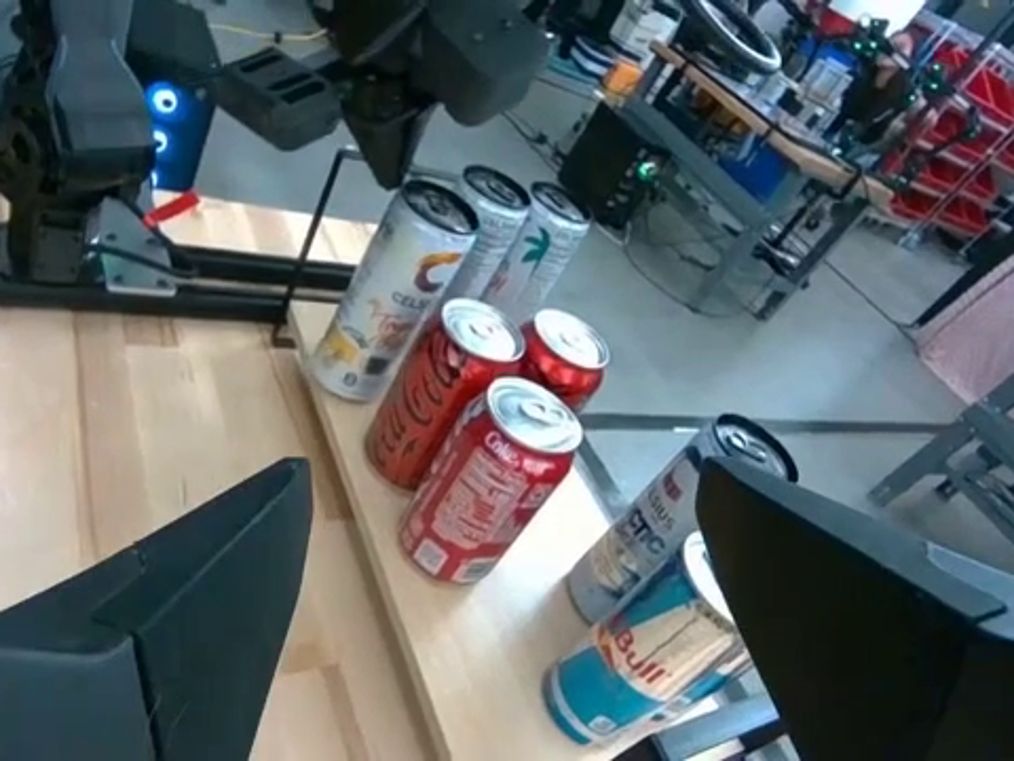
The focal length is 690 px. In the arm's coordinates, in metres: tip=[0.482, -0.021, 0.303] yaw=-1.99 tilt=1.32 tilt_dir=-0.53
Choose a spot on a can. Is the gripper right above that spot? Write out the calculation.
Can: pixel (505, 457)
Where the gripper would land: below the image
Error right in the image: about 0.076 m
Error up in the image: about 0.182 m
Image right, in the arm's axes = (cos(yaw), sin(yaw)) = (cos(-1.99), sin(-1.99)) = (-0.407, -0.913)
Image up, in the arm's axes = (-sin(yaw), cos(yaw)) = (0.913, -0.407)
Move = error right * image right + error up * image up = 0.076 * (-0.407, -0.913) + 0.182 * (0.913, -0.407) = (0.135, -0.143) m
New position = tip + move = (0.482, -0.021) + (0.135, -0.143) = (0.617, -0.164) m
Distance to move = sqrt(0.135^2 + (-0.143)^2) = 0.197 m
Lined up (within 0.02 m)? 0.197 >= 0.02, so no
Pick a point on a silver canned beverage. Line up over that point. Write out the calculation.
Silver canned beverage: pixel (636, 546)
Where the gripper would land: below the image
Error right in the image: about 0.180 m
Error up in the image: about 0.190 m
Image right, in the arm's axes = (cos(yaw), sin(yaw)) = (cos(-1.99), sin(-1.99)) = (-0.407, -0.913)
Image up, in the arm's axes = (-sin(yaw), cos(yaw)) = (0.913, -0.407)
Move = error right * image right + error up * image up = 0.180 * (-0.407, -0.913) + 0.190 * (0.913, -0.407) = (0.100, -0.242) m
New position = tip + move = (0.482, -0.021) + (0.100, -0.242) = (0.582, -0.263) m
Distance to move = sqrt(0.100^2 + (-0.242)^2) = 0.262 m
Lined up before moving (within 0.02 m)? 0.262 >= 0.02, so no
